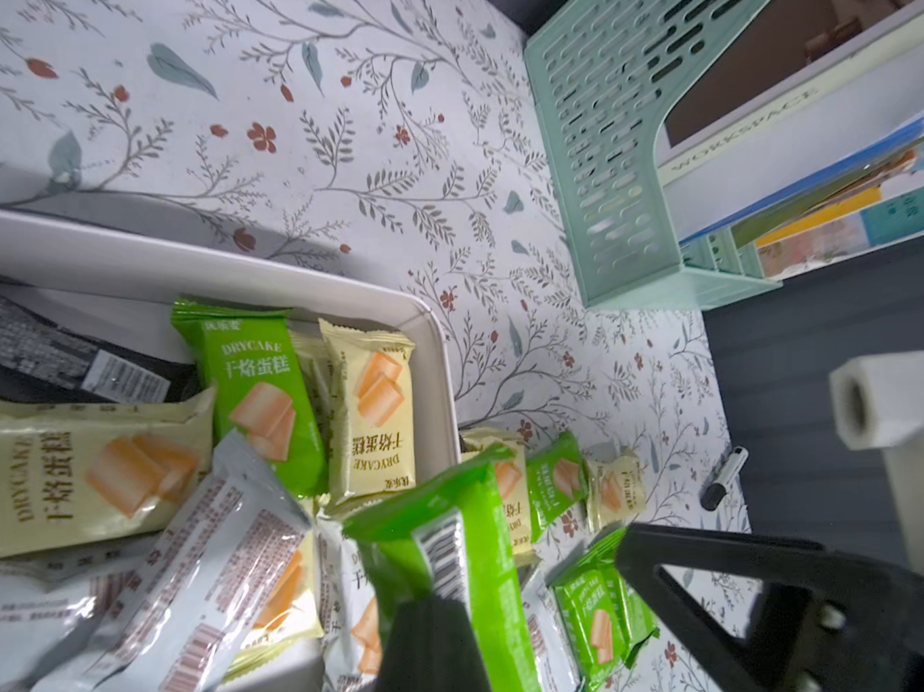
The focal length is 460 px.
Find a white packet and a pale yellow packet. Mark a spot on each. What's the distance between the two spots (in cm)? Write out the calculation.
White packet: at (169, 635), depth ~ 14.9 cm
Pale yellow packet: at (29, 477), depth ~ 14.2 cm
Difference in the image plane ~ 6.4 cm
Depth difference = 14.9 - 14.2 = 0.7 cm
Distance = sqrt(difference in the image plane**2 + depth difference**2) = sqrt(6.4**2 + 0.7**2) = 6.4 cm
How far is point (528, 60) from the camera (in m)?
0.455
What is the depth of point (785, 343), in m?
0.601
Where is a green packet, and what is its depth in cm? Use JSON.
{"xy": [431, 537], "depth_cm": 9.1}
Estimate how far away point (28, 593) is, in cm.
14.0
